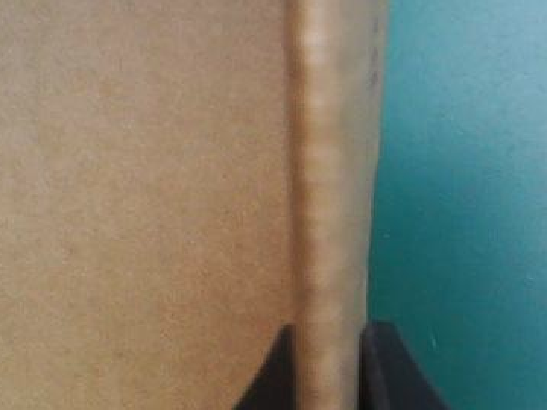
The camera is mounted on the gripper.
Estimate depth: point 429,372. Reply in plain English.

The depth is 32 cm.

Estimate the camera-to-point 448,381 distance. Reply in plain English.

32 cm.

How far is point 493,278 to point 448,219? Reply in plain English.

About 3 cm apart.

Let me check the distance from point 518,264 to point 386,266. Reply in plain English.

About 6 cm, straight-line.

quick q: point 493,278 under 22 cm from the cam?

No

